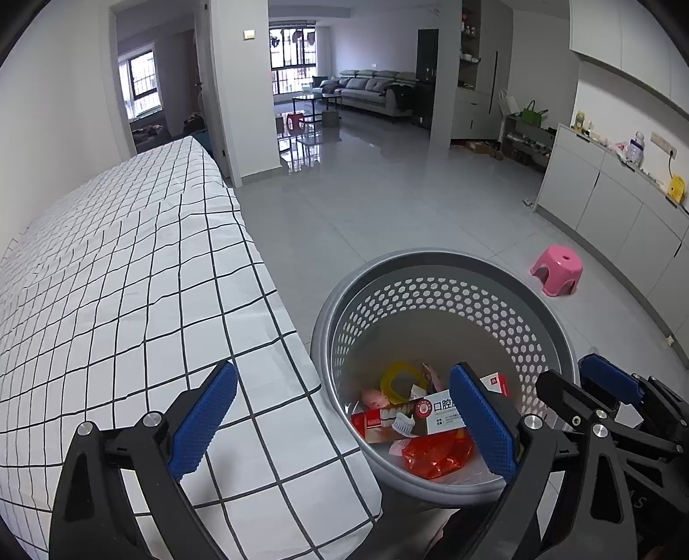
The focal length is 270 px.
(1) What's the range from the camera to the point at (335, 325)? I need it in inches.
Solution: The point at (335, 325) sits about 9.3 inches away.
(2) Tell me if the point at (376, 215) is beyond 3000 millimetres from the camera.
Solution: no
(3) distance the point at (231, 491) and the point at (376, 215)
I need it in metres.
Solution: Straight line: 1.713 metres.
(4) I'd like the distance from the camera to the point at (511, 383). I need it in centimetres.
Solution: The depth is 27.6 centimetres.
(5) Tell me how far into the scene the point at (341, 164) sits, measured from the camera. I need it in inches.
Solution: Looks like 93.8 inches.
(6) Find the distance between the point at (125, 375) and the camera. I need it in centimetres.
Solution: About 15.5 centimetres.
